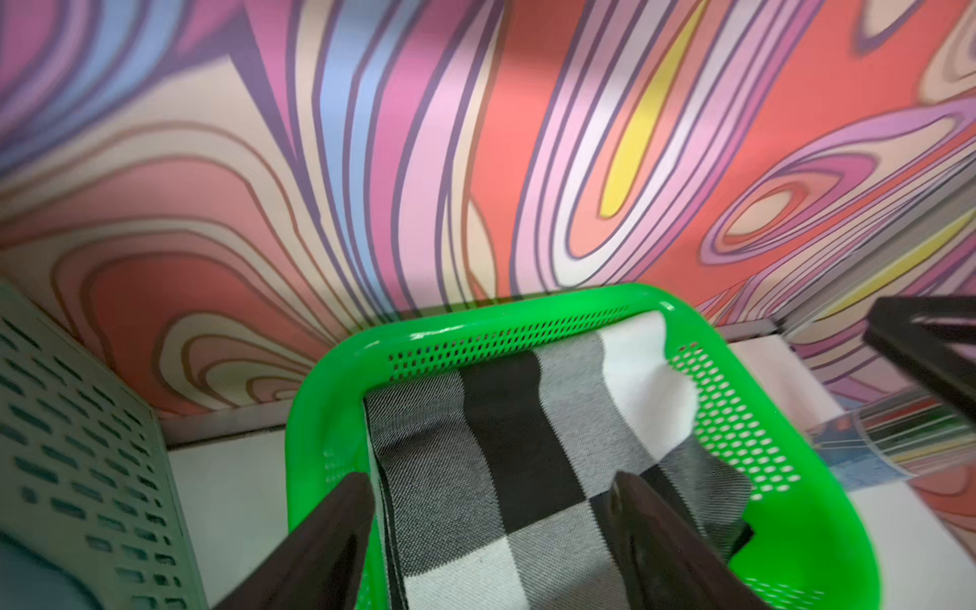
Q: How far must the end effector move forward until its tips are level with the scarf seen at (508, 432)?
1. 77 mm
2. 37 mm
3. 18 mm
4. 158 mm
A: 4
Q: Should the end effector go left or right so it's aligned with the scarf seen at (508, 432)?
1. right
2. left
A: 1
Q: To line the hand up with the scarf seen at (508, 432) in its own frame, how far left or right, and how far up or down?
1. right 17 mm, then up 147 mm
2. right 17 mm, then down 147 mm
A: 2
